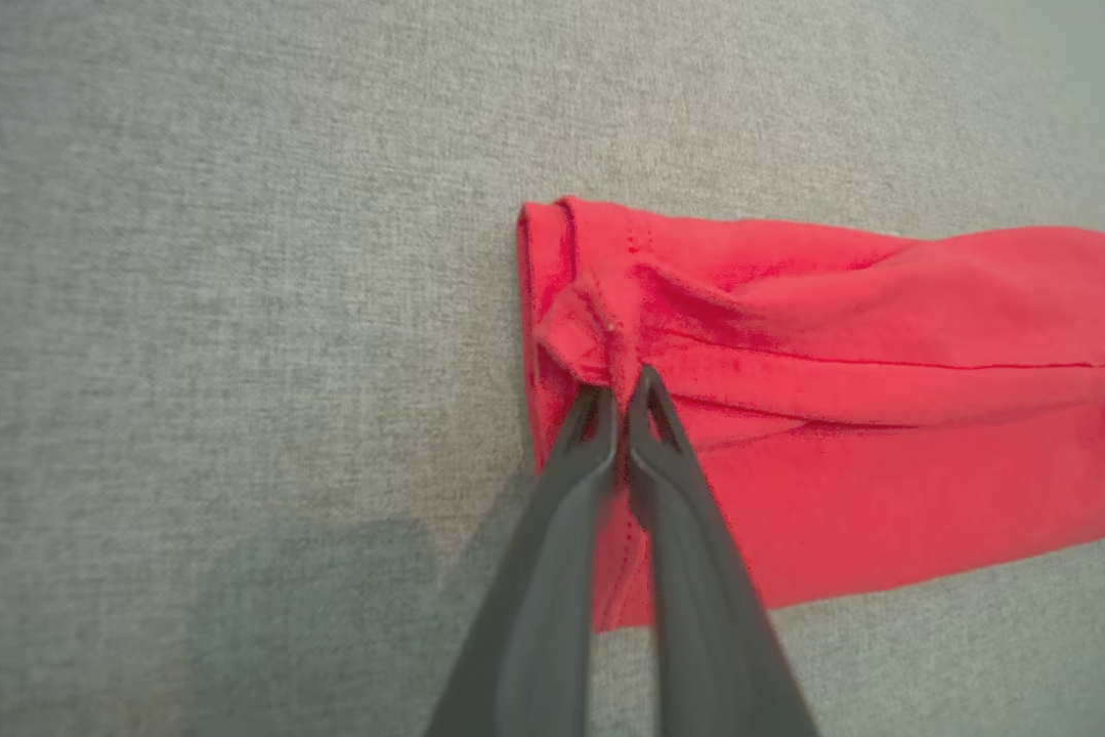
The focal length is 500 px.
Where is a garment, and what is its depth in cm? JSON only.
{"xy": [1042, 459], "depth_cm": 17.0}
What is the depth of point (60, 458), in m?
0.083
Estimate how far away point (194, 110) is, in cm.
10.3
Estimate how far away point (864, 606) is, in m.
0.142
